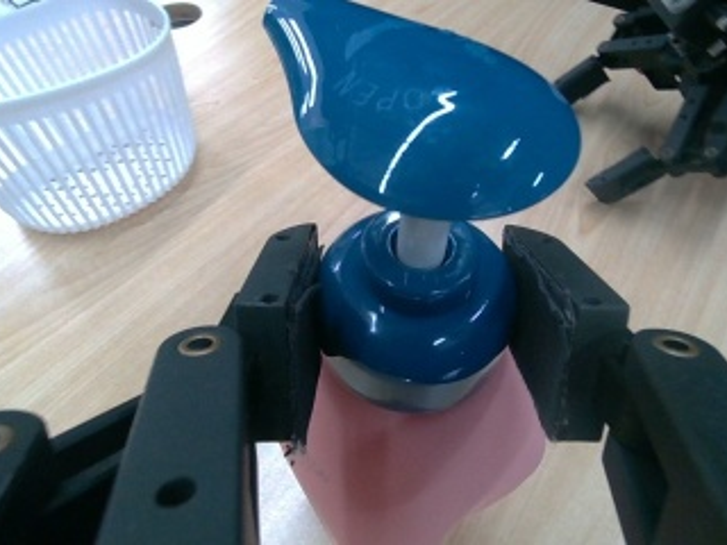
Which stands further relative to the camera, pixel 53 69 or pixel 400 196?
pixel 53 69

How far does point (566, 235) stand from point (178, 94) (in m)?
0.249

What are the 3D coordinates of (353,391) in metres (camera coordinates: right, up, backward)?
(-0.002, -0.024, -0.100)

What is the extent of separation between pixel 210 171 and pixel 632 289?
27.7 cm

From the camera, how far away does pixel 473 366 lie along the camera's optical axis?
0.294 ft

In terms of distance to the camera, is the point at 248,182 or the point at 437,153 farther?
the point at 248,182

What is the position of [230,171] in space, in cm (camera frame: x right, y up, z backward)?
(-9.0, 6.9, -33.9)

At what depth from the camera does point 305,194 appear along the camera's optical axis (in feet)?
1.067

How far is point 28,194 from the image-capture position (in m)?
0.273

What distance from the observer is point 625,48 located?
31.9 cm

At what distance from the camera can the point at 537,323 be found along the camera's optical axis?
9.0 cm

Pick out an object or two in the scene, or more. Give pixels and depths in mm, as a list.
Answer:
- basket [44,116]: 241 mm

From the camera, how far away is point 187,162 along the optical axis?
32.8cm

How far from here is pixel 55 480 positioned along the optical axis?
63mm

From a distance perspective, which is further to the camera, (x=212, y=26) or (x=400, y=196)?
(x=212, y=26)

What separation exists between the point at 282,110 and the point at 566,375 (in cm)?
34.3

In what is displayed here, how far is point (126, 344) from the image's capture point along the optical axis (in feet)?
0.864

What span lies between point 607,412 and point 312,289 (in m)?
0.056
